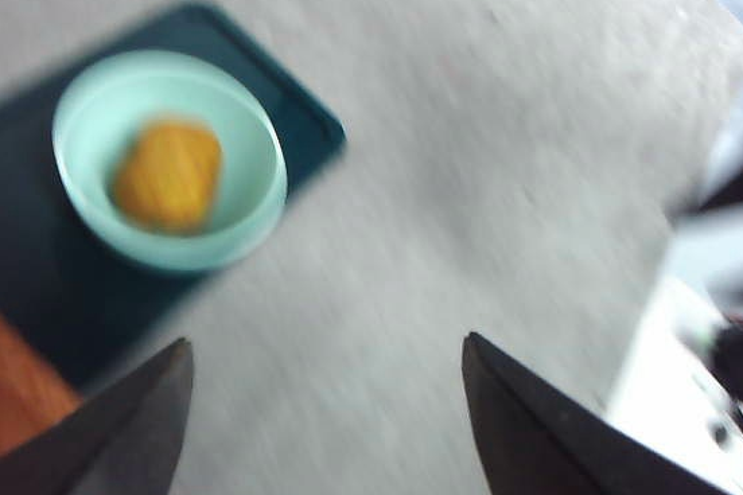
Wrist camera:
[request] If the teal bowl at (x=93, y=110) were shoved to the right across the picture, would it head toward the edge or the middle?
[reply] the middle
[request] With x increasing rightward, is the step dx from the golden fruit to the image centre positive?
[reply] yes
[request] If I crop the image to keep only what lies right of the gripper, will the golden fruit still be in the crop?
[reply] no
